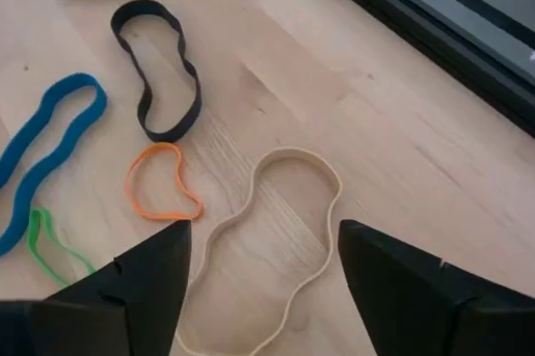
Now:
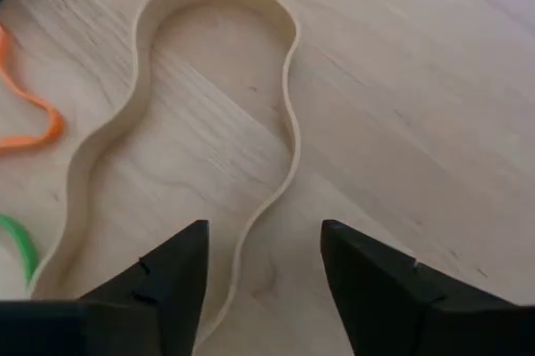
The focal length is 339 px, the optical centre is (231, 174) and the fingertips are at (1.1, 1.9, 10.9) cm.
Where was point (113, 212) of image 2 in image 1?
[223, 267]
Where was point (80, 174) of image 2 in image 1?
[210, 243]
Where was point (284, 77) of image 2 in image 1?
[329, 210]
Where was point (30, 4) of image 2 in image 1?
[197, 143]
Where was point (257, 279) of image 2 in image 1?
[298, 322]
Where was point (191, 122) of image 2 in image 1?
[273, 225]
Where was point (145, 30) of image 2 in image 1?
[257, 169]
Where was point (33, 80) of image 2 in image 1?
[191, 184]
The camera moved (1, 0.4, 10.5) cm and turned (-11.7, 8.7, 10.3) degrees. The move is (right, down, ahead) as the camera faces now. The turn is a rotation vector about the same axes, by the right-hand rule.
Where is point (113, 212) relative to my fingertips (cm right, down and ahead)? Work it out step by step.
In image 1: (223, 267)
Lens distortion: small
Without the rotation = (223, 267) rotated by (11.7, -8.7, -10.3) degrees = (183, 201)
Disparity in x = 183 - 113 = 70 px
Pixels from centre = 183 - 231 = -48 px
Depth = (focal length * move right - pixels from centre * move ahead) / disparity = (339 * 1 - (-48) * 10.5) / 70 = (339 - (-504)) / 70 = 843 / 70 = 12.0 cm
Right of the camera = (x - centre x) * depth / focal length = (113 - 231) * 12.0 / 339 = -4.2 cm
Down from the camera = (y - centre y) * depth / focal length = (212 - 174) * 12.0 / 339 = 1.3 cm
From the fingertips = (right, down, depth) - fingertips = (-4.2, 1.3, 12.0) - (1.1, 1.9, 10.9) = (-5.3, -0.6, 1.1) cm
Between the fingers? no
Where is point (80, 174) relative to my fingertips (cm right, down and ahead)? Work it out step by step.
In image 1: (210, 243)
Lens distortion: small
Without the rotation = (210, 243) rotated by (11.7, -8.7, -10.3) degrees = (165, 181)
Disparity in x = 165 - 80 = 85 px
Pixels from centre = 165 - 231 = -66 px
Depth = (focal length * move right - pixels from centre * move ahead) / disparity = (339 * 1 - (-66) * 10.5) / 85 = (339 - (-693)) / 85 = 1032 / 85 = 12.1 cm
Right of the camera = (x - centre x) * depth / focal length = (80 - 231) * 12.1 / 339 = -5.4 cm
Down from the camera = (y - centre y) * depth / focal length = (174 - 174) * 12.1 / 339 = 0.0 cm
From the fingertips = (right, down, depth) - fingertips = (-5.4, 0.0, 12.1) - (1.1, 1.9, 10.9) = (-6.5, -1.9, 1.2) cm
Between the fingers? no
